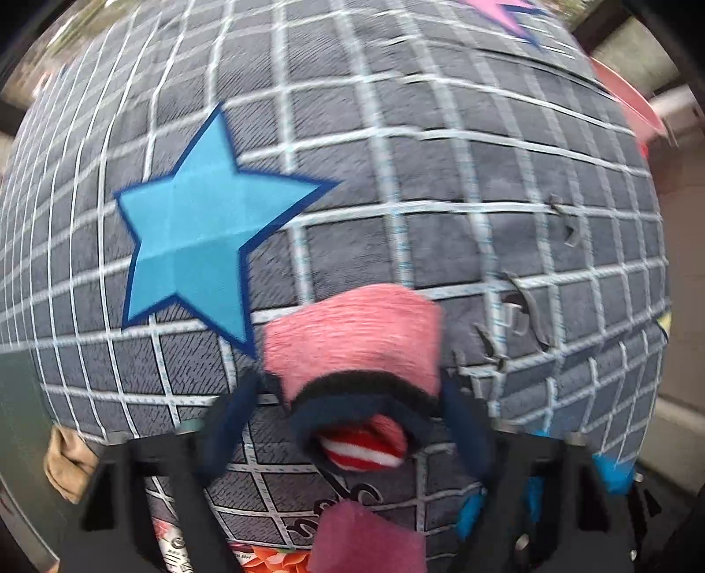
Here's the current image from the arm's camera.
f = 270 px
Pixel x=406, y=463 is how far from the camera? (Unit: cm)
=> 10.0 centimeters, roughly.
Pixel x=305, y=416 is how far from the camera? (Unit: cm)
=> 7.9 centimeters, roughly.
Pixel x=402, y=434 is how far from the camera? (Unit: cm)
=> 8.0 centimeters, roughly.
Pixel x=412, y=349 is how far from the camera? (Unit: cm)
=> 8.6 centimeters, roughly.
